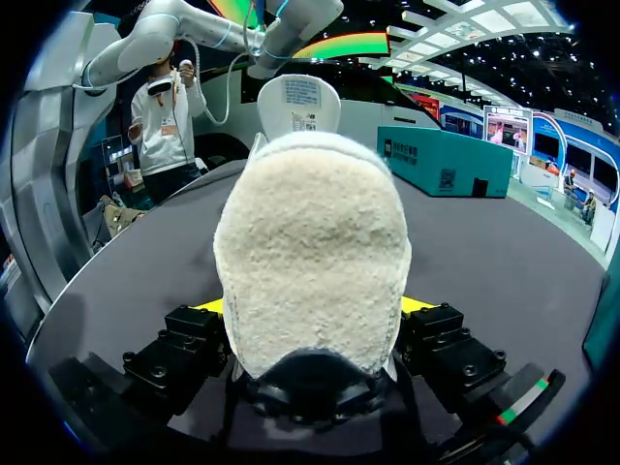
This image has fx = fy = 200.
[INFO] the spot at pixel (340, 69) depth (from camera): 209 cm.
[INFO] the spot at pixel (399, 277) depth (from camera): 6 cm.
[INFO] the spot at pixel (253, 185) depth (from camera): 6 cm.
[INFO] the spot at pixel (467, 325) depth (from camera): 11 cm.
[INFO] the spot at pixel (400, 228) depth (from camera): 6 cm.
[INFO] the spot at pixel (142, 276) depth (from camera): 17 cm.
